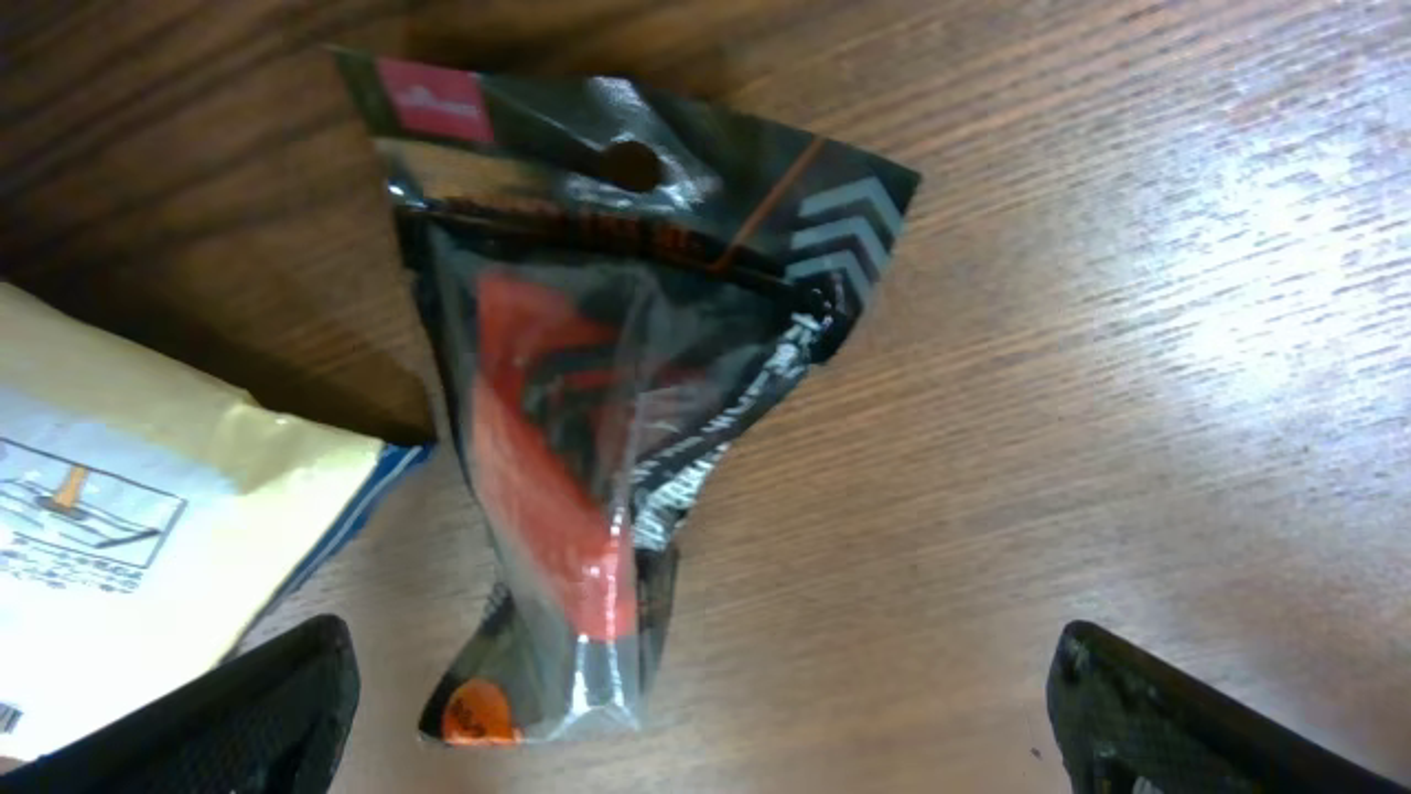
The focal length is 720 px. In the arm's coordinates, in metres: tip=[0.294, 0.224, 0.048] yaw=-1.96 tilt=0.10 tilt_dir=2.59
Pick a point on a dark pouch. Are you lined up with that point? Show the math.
Dark pouch: at (618, 378)
Where the gripper would land: (703, 479)
Error right in the image ≈ -0.014 m
Error up in the image ≈ 0.023 m
Image right, in the arm's axes = (cos(yaw), sin(yaw)) = (cos(-1.96), sin(-1.96)) = (-0.379, -0.925)
Image up, in the arm's axes = (-sin(yaw), cos(yaw)) = (0.925, -0.379)
Move = error right · image right + error up · image up = -0.014 · (-0.379, -0.925) + 0.023 · (0.925, -0.379) = (0.027, 0.004) m
New position = tip + move = (0.294, 0.224) + (0.027, 0.004) = (0.321, 0.228) m
Length of the move = √(0.027² + 0.004²) = 0.027 m
Lined up (within 0.02 m)? 0.027 ≥ 0.02, so no
